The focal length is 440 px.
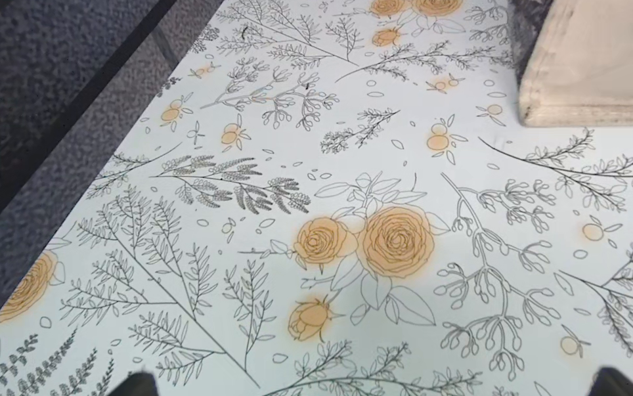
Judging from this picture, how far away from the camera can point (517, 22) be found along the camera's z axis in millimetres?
287

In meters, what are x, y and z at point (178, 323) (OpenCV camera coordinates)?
(-0.068, 0.058, 0.244)

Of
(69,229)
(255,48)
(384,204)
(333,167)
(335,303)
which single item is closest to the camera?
(335,303)

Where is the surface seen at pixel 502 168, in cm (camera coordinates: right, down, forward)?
(10.6, -1.6, 24.1)

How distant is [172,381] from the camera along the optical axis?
228 millimetres

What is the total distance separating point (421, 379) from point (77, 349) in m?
0.174

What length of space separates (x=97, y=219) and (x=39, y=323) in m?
0.061

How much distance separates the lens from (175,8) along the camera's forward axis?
1.373 ft

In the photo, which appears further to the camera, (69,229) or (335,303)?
(69,229)

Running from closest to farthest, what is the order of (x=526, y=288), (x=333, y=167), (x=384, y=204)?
(x=526, y=288) → (x=384, y=204) → (x=333, y=167)

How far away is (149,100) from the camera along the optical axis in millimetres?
356

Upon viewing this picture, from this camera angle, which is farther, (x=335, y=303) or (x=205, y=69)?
(x=205, y=69)

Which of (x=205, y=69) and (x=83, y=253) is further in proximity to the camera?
(x=205, y=69)

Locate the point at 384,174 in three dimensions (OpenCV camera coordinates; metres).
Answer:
(0.042, -0.014, 0.260)

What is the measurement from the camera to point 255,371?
22.0 cm

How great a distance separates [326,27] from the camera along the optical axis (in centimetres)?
35.1

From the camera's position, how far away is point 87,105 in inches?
14.22

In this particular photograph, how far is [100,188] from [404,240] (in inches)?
8.13

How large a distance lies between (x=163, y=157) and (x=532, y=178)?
0.236 metres

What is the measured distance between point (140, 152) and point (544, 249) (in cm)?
26.4

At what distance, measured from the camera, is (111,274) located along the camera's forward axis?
27.2 centimetres

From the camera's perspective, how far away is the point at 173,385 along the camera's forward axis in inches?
8.94

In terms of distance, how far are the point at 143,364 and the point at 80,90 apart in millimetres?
215
